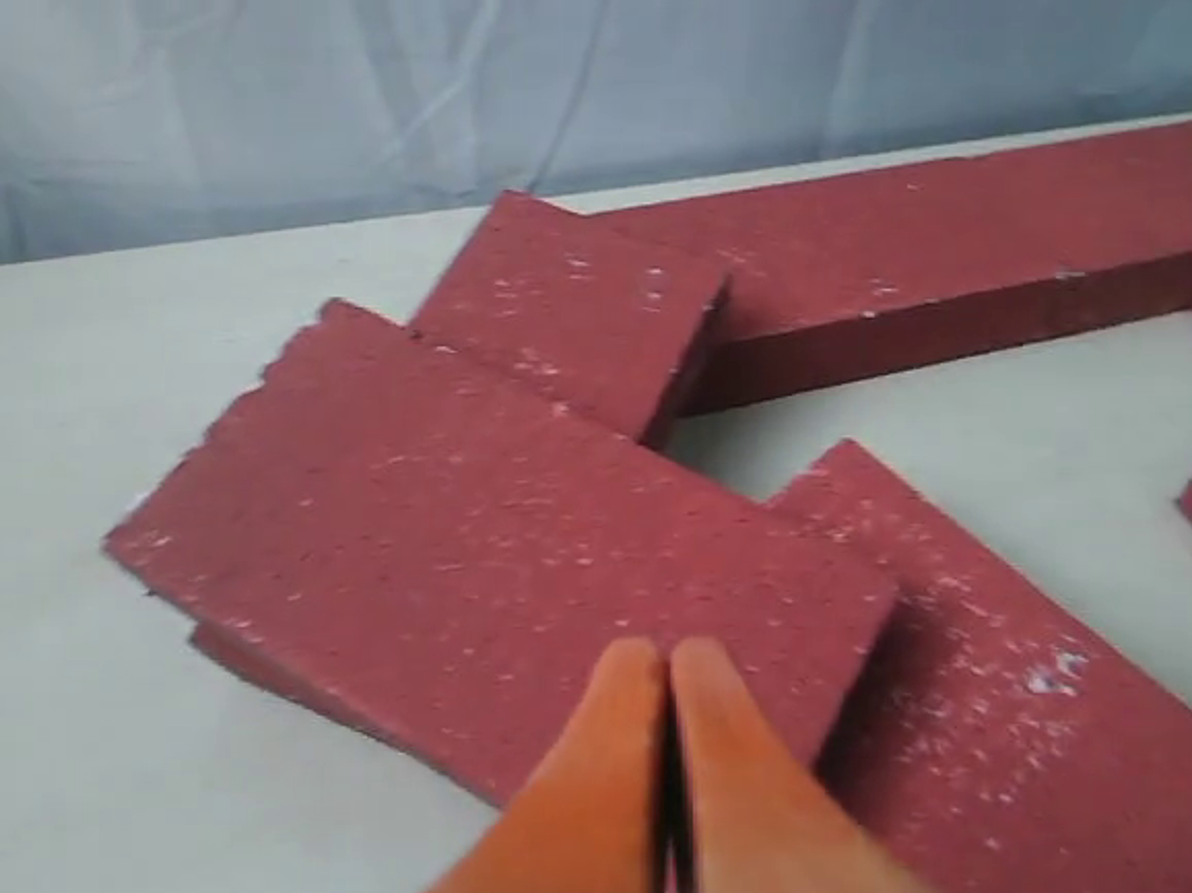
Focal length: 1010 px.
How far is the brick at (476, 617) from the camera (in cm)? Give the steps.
Physical size ≈ 12.3 cm
Opposite edges: (408, 749), (579, 419)
Apparent size = √((579 − 408)² + (749 − 419)²) = 372 px
Distance = focal length × physical size ÷ apparent size = 1010 × 12.3 ÷ 372 = 33.4 cm
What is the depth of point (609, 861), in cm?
7.2
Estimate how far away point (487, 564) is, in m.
0.335
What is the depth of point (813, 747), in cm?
30.8
